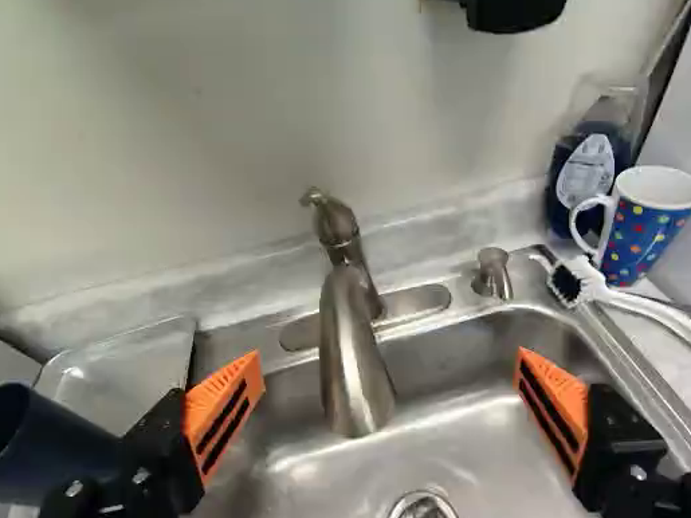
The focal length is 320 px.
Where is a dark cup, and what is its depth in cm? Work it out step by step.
Pixel: (58, 446)
Edges: (27, 503), (37, 393)
Size in the image = √((37 − 27)² + (503 − 393)²) = 110 px
True size ≈ 9.2 cm
Distance from the camera = focal length × true size / size in the image = 320 × 9.2 / 110 = 26.8 cm
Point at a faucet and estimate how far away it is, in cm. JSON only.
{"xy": [356, 385], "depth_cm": 20.7}
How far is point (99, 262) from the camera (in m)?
0.444
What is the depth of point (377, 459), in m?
0.535
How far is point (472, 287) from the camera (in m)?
0.491
